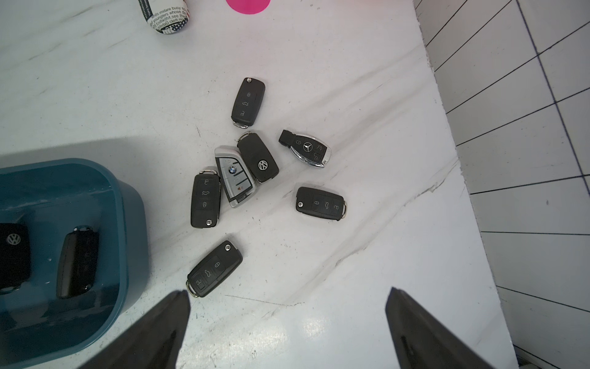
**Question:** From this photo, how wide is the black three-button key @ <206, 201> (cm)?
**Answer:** approximately 3 cm

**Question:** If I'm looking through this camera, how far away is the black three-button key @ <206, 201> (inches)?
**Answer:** approximately 10 in

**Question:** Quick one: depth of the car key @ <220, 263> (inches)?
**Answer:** approximately 10 in

